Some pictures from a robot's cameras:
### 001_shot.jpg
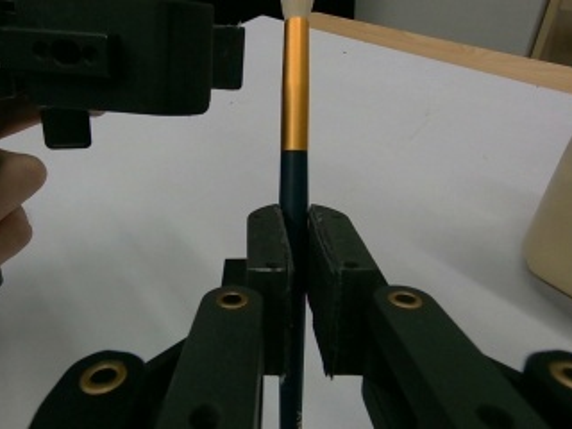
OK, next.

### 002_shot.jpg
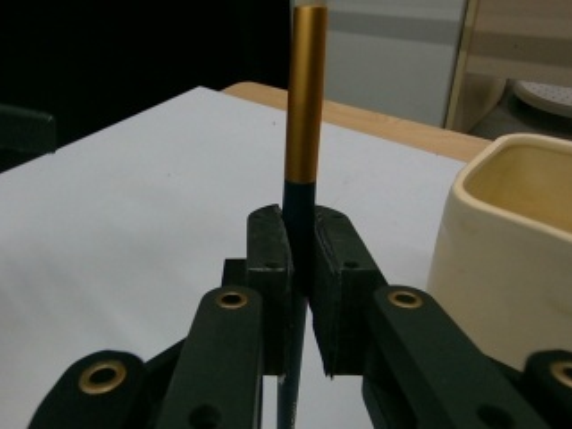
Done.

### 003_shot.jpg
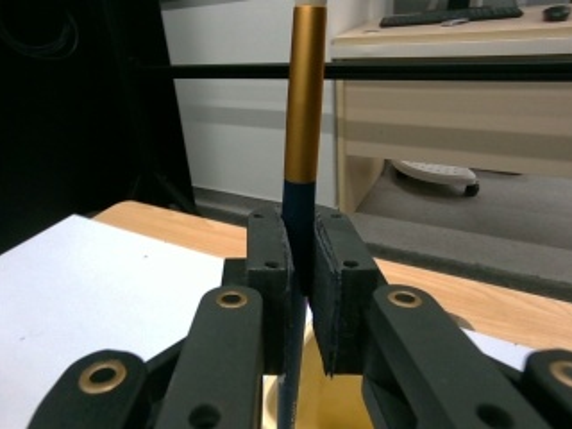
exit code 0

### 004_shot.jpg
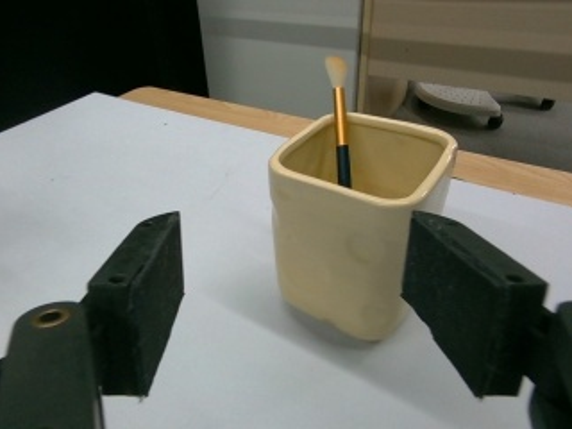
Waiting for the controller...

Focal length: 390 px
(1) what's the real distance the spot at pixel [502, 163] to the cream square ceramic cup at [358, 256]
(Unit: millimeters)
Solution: Best guess: 311mm.
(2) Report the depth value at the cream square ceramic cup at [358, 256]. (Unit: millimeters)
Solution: Looks like 189mm.
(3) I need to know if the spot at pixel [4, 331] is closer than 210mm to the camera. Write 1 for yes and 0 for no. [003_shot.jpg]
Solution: 0
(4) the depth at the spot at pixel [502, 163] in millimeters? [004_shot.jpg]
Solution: Close to 422mm.
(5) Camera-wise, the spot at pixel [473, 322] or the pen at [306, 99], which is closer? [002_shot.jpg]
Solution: The pen at [306, 99], it seems.
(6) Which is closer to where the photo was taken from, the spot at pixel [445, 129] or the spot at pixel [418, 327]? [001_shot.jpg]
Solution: That's the spot at pixel [418, 327].
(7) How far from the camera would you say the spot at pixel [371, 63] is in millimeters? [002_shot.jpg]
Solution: I'd say 1501mm.
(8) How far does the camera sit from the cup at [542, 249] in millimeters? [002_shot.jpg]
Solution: 164mm, roughly.
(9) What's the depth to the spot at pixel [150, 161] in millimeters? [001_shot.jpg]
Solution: Around 347mm.
